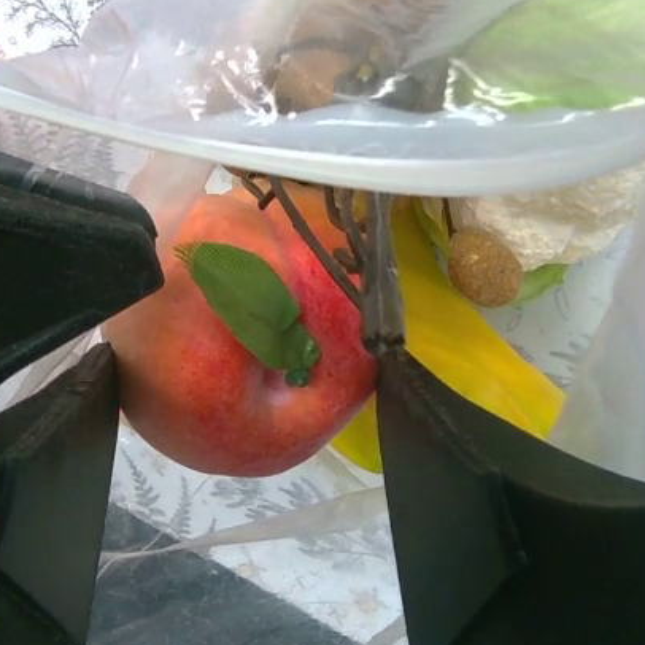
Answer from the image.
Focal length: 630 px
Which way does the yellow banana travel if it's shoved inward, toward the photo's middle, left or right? left
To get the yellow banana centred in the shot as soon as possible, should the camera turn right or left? right
